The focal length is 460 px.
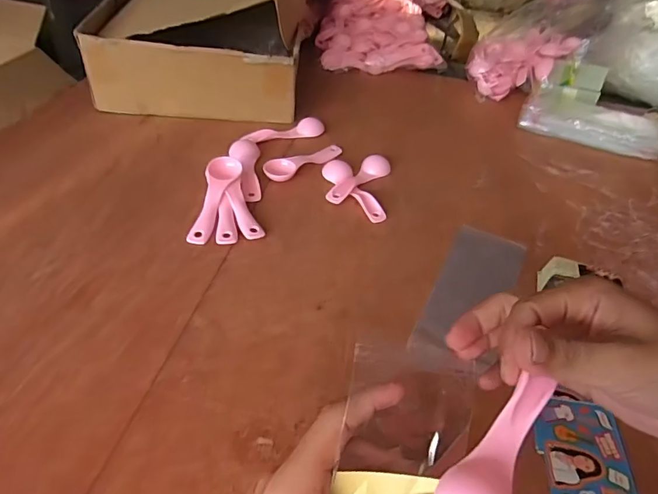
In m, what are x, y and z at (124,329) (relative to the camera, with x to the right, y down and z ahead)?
(-0.160, 0.064, 0.381)

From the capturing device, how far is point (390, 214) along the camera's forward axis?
0.509 metres

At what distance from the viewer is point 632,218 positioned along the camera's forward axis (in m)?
0.522

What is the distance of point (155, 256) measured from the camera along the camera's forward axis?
44.1 centimetres

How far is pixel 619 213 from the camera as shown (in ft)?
1.752

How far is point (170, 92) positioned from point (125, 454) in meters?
0.456

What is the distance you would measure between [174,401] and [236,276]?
0.414ft

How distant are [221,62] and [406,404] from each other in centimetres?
50.5

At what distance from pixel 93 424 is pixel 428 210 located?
36.8 centimetres

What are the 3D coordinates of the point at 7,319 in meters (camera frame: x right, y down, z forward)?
(-0.248, 0.056, 0.382)

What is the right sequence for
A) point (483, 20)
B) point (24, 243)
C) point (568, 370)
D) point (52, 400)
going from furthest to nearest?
point (483, 20) → point (24, 243) → point (52, 400) → point (568, 370)

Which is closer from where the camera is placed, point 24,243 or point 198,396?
point 198,396

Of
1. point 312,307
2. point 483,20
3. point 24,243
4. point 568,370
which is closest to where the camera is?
point 568,370

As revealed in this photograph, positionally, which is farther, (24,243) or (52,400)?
(24,243)

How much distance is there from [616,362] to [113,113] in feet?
2.099

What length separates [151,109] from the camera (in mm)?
630

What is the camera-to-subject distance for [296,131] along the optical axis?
0.634m

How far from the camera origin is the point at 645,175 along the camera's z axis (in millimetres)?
605

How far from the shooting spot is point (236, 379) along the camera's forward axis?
0.350m

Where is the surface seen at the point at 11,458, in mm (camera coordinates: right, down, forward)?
(-194, 129, 305)

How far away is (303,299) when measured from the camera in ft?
1.344

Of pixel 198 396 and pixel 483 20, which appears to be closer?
pixel 198 396

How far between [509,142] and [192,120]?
442mm
